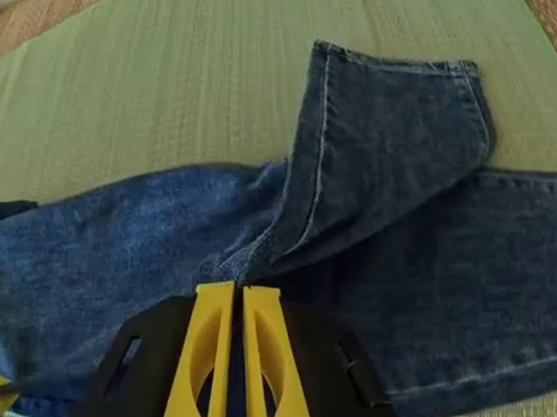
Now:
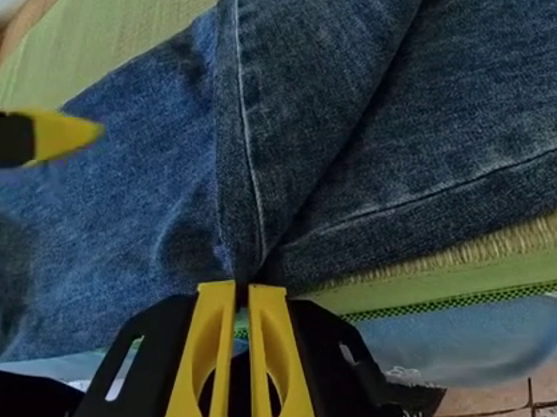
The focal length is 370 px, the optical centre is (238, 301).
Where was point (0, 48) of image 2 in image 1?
out of view
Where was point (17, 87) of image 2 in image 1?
[15, 103]
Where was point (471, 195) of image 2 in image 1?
[452, 394]
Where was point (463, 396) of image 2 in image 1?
out of view
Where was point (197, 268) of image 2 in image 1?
hidden
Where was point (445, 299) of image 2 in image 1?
out of view
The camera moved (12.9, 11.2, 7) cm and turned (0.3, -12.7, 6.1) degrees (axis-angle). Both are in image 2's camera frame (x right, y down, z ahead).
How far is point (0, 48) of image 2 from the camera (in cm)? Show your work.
Match in image 1: out of view, so can't triangulate
Depth by eye ≈ 85.3 cm
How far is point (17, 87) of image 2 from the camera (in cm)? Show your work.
Match in image 1: (15, 103)
Lens distortion: too large to triangulate
Depth by eye ≈ 65.4 cm
